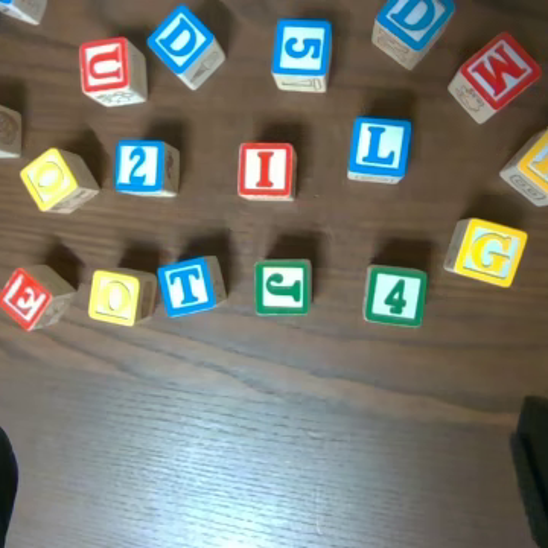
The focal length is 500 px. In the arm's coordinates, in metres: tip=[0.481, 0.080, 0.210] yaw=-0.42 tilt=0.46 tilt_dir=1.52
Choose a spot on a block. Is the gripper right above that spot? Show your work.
Block: at (487, 244)
Where the gripper would land: (309, 326)
Offset right in the image ~ 0.095 m
Offset up in the image ~ 0.049 m
Image right, in the arm's axes = (cos(yaw), sin(yaw)) = (cos(-0.42), sin(-0.42)) = (0.913, -0.408)
Image up, in the arm's axes = (-sin(yaw), cos(yaw)) = (0.408, 0.913)
Move = offset right * image right + offset up * image up = 0.095 * (0.913, -0.408) + 0.049 * (0.408, 0.913) = (0.107, 0.006) m
New position = tip + move = (0.481, 0.080) + (0.107, 0.006) = (0.588, 0.086) m
Distance to move = sqrt(0.107**2 + 0.006**2) = 0.107 m
Lined up (within 0.02 m)? 0.107 >= 0.02, so no
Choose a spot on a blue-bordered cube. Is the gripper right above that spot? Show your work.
Blue-bordered cube: at (382, 134)
Where the gripper would land: (309, 326)
Offset right in the image ~ 0.041 m
Offset up in the image ~ 0.108 m
Image right, in the arm's axes = (cos(yaw), sin(yaw)) = (cos(-0.42), sin(-0.42)) = (0.913, -0.408)
Image up, in the arm's axes = (-sin(yaw), cos(yaw)) = (0.408, 0.913)
Move = offset right * image right + offset up * image up = 0.041 * (0.913, -0.408) + 0.108 * (0.408, 0.913) = (0.081, 0.082) m
New position = tip + move = (0.481, 0.080) + (0.081, 0.082) = (0.562, 0.162) m
Distance to move = sqrt(0.081**2 + 0.082**2) = 0.115 m
Lined up (within 0.02 m)? 0.115 >= 0.02, so no
